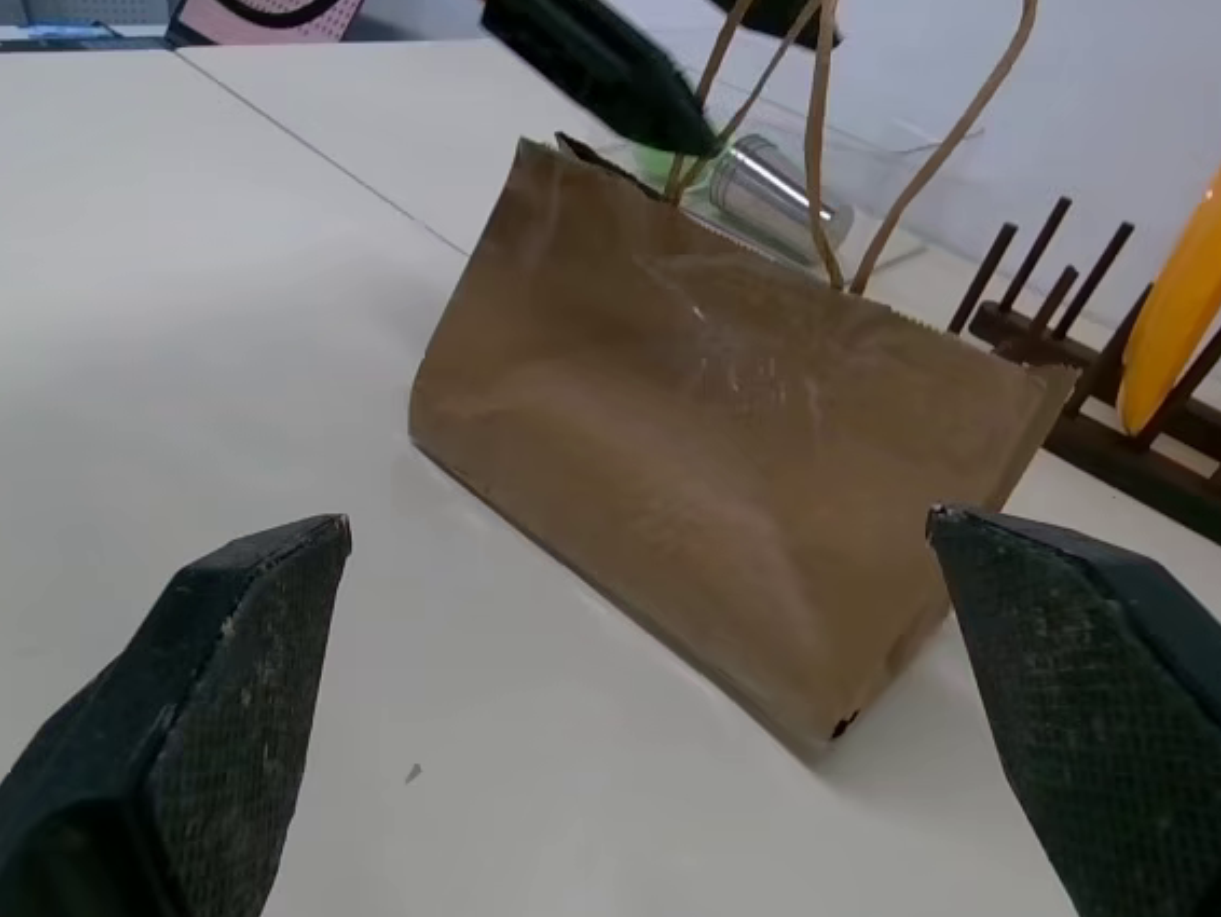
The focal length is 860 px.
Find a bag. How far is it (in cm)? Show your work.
Location: (723, 434)
Opposite edges: (634, 616), (794, 269)
Size in pixels = √((794 − 634)² + (616 − 269)²) = 382 px
True size ≈ 12.5 cm
Distance = focal length × true size ÷ size in pixels = 860 × 12.5 ÷ 382 = 28.1 cm
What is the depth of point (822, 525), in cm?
25.2
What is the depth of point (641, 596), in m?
0.289
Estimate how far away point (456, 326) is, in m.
0.318
